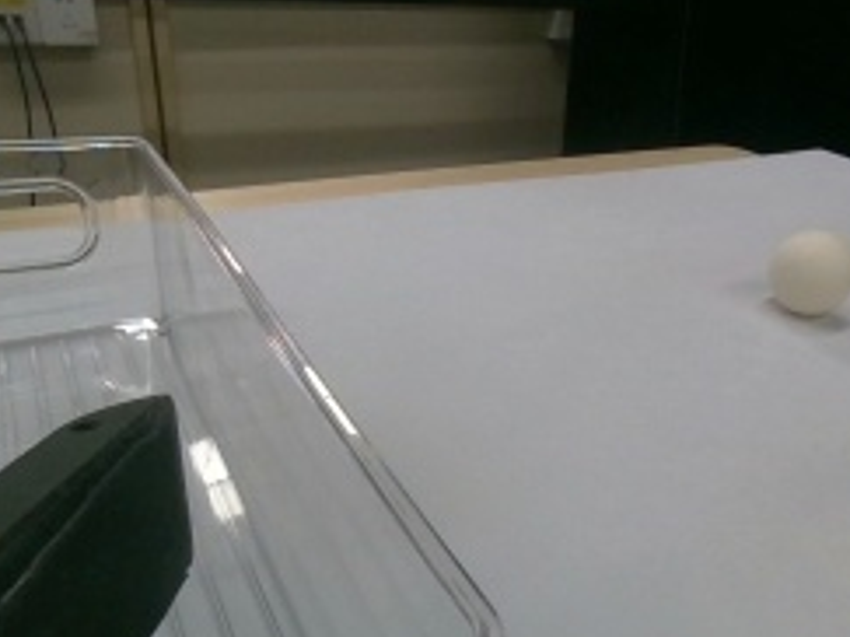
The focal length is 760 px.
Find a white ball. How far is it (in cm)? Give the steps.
Location: (816, 264)
Edge pixels: (815, 232), (815, 313)
Size in pixels = 313 − 232 = 81 px
Physical size ≈ 3.7 cm
Depth = focal length × physical size / size in pixels = 760 × 3.7 / 81 = 34.7 cm
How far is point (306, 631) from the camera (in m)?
0.176
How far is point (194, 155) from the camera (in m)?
1.437
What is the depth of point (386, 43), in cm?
151.9
